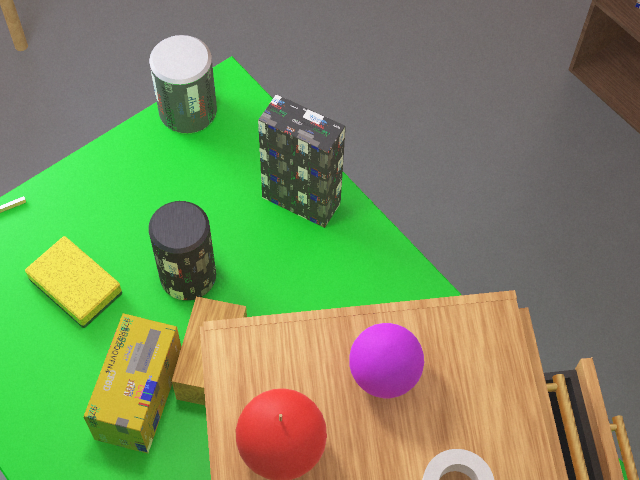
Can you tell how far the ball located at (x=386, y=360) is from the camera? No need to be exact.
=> ~0.9 m
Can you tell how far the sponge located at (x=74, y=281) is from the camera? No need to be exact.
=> ~1.3 m
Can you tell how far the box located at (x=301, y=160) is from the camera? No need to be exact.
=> ~1.2 m
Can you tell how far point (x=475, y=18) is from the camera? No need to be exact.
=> ~2.5 m
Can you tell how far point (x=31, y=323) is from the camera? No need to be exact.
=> ~1.3 m
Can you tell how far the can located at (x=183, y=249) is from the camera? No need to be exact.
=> ~1.2 m
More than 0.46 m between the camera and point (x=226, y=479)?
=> Yes
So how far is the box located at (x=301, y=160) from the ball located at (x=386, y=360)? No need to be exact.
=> ~0.4 m
